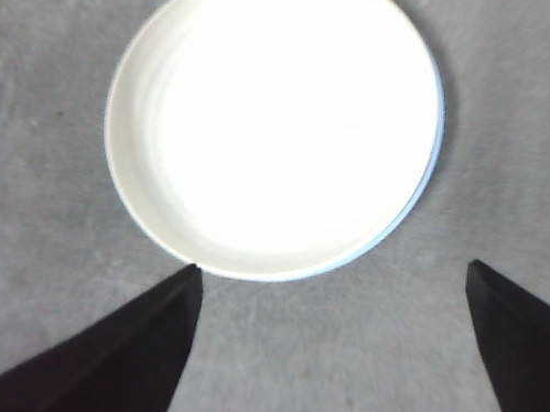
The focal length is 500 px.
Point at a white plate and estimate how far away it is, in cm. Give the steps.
Position in the image: (271, 117)
Opposite edges: (104, 121), (443, 121)
Size in pixels = 443 - 104 = 339 px
Physical size ~ 21.8 cm
Depth = focal length * physical size / size in pixels = 500 * 21.8 / 339 = 32.2 cm
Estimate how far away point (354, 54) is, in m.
0.333
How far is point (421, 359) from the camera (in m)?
0.278
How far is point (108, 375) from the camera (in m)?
0.081
